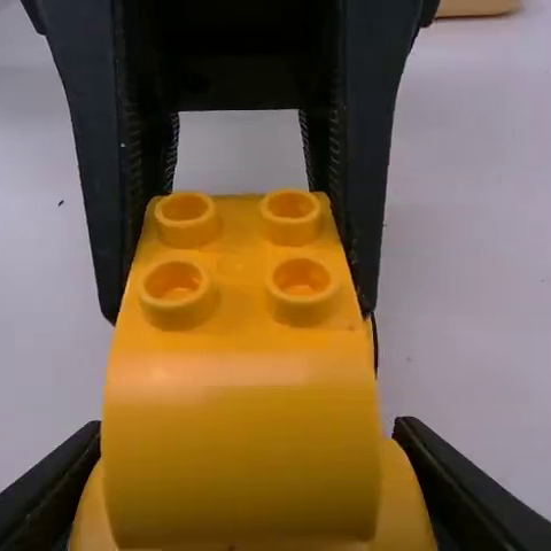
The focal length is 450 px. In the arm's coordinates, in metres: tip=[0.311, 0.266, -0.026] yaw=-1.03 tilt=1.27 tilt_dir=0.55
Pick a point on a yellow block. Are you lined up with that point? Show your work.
Yellow block: at (239, 429)
Spot straight below the gripper: (258, 445)
Error right in the image ≈ -0.001 m
Error up in the image ≈ -0.018 m (measured in the arm's xy plane; from this camera angle, the point appears above the landing spot)
Image right, in the arm's axes = (cos(yaw), sin(yaw)) = (cos(-1.03), sin(-1.03)) = (0.515, -0.857)
Image up, in the arm's axes = (-sin(yaw), cos(yaw)) = (0.857, 0.515)
Move = error right × image right + error up × image up = -0.001 × (0.515, -0.857) + (-0.018) × (0.857, 0.515) = (-0.016, -0.008) m
Goal = tip + move = (0.311, 0.266) + (-0.016, -0.008) = (0.295, 0.258) m
Distance to move = √((-0.016)² + (-0.008)²) = 0.018 m
Lined up (within 0.02 m)? 0.018 < 0.02, so yes
